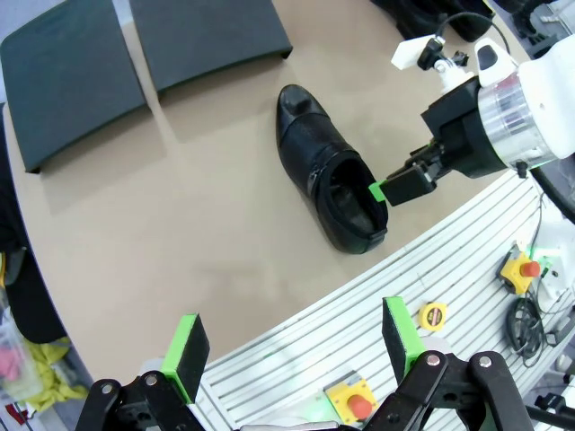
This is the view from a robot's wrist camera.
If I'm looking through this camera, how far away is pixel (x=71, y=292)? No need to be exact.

409 millimetres.

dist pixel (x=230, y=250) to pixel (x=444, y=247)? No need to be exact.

472 millimetres.

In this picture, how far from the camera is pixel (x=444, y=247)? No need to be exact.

663 millimetres.

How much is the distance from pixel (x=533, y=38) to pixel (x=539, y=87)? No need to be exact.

2983 millimetres.

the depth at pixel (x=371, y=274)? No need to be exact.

630 millimetres.

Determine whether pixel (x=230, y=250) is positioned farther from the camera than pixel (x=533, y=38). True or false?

False.

